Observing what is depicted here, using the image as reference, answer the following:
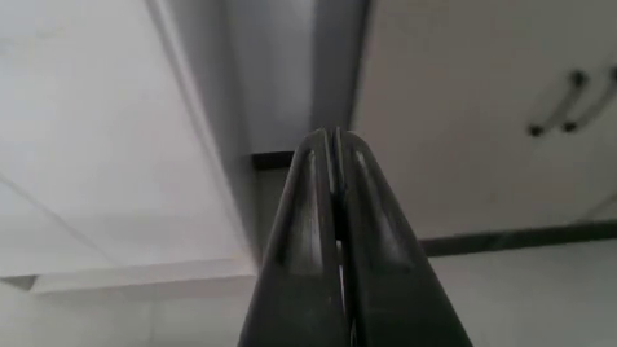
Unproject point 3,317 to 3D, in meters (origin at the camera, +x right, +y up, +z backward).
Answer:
(-0.733, -0.346, -1.002)

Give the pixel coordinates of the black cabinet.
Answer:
(511,77)

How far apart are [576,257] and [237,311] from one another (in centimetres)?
86.4

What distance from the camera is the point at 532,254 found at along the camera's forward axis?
3.580ft

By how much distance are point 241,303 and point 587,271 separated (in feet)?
2.857

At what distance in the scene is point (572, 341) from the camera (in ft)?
3.313

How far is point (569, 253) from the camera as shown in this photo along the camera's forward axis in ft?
3.587

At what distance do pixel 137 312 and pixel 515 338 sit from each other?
898 mm

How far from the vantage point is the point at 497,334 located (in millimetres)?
1014

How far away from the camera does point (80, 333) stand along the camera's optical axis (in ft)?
3.251

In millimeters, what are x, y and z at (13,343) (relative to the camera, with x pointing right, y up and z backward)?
(-691, -398, -979)

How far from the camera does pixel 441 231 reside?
937 millimetres

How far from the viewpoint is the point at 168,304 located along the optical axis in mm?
1017

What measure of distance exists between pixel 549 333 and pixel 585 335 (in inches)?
3.34

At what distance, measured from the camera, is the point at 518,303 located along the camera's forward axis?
104.5cm
